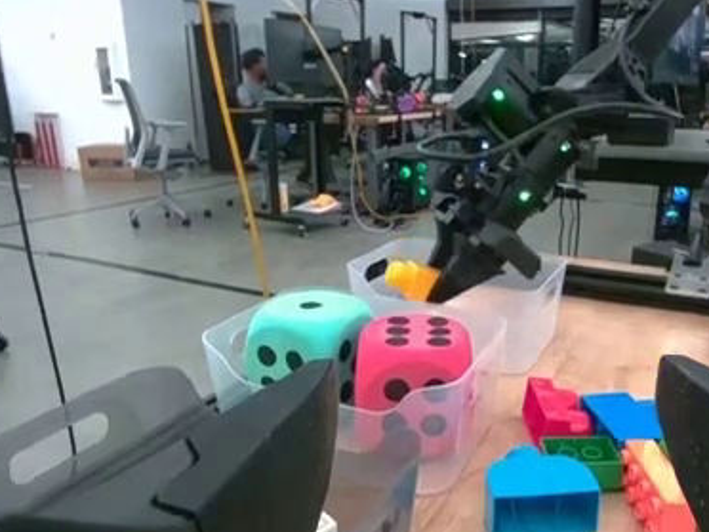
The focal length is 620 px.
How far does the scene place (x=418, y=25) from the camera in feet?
18.256

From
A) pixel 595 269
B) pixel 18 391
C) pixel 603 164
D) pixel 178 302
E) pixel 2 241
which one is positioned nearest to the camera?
pixel 595 269

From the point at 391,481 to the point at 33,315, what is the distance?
327.2cm

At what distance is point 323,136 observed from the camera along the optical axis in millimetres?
4667

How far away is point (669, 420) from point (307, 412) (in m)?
0.058

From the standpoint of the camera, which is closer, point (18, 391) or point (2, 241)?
point (18, 391)

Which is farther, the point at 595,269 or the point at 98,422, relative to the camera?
the point at 595,269

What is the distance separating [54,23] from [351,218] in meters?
3.546

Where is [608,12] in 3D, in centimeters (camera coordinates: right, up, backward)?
(49.7, 49.6, -114.8)

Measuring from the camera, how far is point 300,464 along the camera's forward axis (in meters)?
0.086

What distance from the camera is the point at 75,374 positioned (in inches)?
99.17

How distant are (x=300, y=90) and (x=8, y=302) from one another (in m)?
2.321

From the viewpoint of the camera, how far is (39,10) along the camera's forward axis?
609.8cm

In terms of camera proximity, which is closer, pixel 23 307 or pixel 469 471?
pixel 469 471

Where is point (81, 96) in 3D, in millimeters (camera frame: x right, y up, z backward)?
(-2545, 1601, -6188)

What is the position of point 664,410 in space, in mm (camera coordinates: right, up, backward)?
(52, -24, -97)

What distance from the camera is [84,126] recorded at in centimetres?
626.4

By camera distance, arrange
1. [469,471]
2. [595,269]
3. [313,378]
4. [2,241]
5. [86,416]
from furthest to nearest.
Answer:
1. [2,241]
2. [595,269]
3. [469,471]
4. [86,416]
5. [313,378]

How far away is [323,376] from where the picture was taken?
0.098m

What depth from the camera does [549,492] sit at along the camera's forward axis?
33.2 centimetres

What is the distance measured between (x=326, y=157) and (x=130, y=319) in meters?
2.184

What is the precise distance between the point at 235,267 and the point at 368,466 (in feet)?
11.347

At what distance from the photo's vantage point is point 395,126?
506.5 centimetres
